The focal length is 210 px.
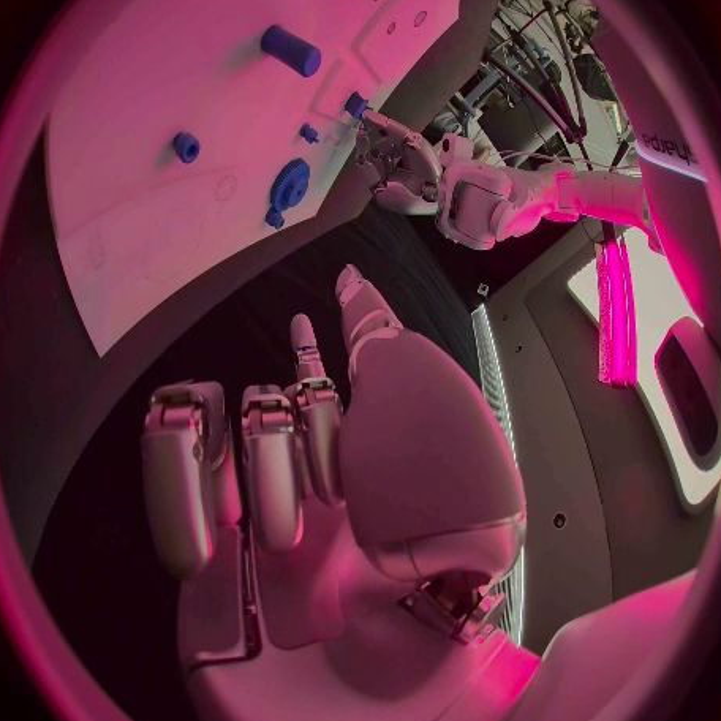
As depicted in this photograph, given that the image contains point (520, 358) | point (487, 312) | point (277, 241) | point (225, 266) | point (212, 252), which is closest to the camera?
point (212, 252)

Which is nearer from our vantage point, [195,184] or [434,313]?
[195,184]

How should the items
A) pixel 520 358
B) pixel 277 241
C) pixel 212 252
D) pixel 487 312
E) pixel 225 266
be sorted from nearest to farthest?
1. pixel 212 252
2. pixel 225 266
3. pixel 277 241
4. pixel 520 358
5. pixel 487 312

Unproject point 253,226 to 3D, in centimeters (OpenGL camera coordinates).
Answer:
(-13.7, 13.8, -23.4)

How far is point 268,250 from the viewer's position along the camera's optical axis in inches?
13.38

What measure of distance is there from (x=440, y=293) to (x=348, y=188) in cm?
188.9

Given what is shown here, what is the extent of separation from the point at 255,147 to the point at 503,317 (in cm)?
254.8

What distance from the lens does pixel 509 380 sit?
1.574m

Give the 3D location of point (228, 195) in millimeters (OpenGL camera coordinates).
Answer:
(-124, 126, -156)

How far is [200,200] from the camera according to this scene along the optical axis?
0.420 feet

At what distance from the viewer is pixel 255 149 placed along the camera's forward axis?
143 millimetres

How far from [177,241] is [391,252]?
1796mm

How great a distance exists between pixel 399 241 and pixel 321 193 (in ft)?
5.996

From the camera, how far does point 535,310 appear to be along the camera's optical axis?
65.96 inches

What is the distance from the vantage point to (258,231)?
0.253 metres

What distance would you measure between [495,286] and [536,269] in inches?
22.18

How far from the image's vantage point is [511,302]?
204.1cm

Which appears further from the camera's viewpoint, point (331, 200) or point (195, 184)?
point (331, 200)

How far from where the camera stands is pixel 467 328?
7.444 ft

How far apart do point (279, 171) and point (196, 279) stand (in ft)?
0.468

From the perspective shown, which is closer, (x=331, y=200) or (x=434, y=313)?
(x=331, y=200)

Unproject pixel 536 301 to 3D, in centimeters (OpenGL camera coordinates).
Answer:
(179.5, 49.0, -171.0)

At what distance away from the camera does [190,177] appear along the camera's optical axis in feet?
0.343
